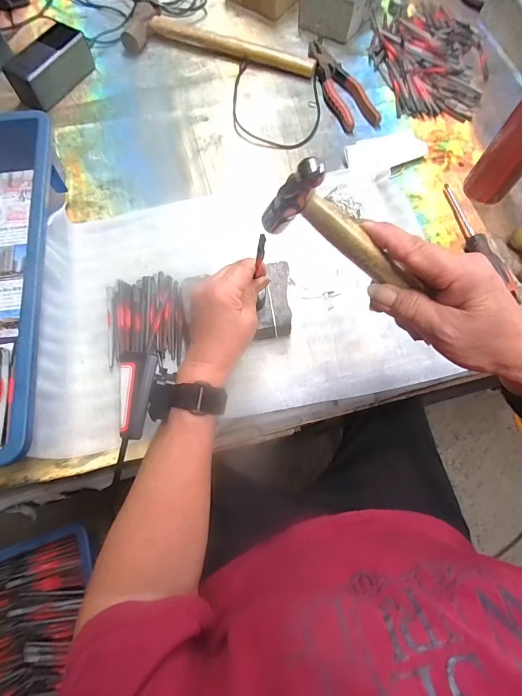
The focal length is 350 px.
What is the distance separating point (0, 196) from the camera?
48.1 cm

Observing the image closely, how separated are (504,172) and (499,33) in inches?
15.63

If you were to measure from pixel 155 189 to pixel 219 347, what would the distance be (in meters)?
0.318

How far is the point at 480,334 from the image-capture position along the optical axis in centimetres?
20.6

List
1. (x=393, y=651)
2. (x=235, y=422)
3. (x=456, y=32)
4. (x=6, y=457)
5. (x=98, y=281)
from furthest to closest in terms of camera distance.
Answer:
(x=456, y=32)
(x=98, y=281)
(x=235, y=422)
(x=6, y=457)
(x=393, y=651)

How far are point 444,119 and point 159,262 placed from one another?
19.87 inches

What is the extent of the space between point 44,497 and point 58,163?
43.1 cm

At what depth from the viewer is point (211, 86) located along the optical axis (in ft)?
1.859

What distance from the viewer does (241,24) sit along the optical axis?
25.19 inches

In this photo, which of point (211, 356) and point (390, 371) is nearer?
point (211, 356)

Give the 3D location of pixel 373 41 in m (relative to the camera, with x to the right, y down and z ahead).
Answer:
(0.195, -0.533, 0.609)

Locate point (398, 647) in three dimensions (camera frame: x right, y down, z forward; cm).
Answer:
(7.4, 16.1, 18.9)

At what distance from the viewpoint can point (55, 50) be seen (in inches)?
20.77

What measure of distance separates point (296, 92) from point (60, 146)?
38.0cm

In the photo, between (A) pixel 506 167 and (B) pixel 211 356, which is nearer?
(B) pixel 211 356

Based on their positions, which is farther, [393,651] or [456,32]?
[456,32]

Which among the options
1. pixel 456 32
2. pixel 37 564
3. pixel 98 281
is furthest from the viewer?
pixel 456 32

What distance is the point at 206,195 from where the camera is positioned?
495 mm

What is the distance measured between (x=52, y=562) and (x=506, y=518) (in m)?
0.993

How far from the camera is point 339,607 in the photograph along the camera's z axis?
0.221 meters

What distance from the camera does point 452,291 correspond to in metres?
0.206

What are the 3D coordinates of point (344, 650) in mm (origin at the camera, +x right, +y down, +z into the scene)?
(45, 162, 188)

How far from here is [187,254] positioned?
463mm
